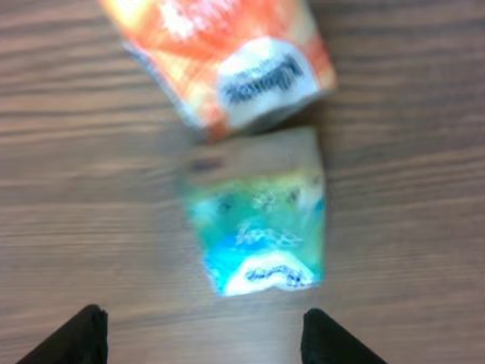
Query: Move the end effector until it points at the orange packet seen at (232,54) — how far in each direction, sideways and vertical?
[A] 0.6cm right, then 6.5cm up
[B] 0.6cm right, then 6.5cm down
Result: [A]
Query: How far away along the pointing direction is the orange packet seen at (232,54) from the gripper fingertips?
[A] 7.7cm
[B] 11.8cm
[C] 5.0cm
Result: [C]
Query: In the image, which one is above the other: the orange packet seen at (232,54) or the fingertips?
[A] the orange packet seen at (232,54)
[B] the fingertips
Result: [A]
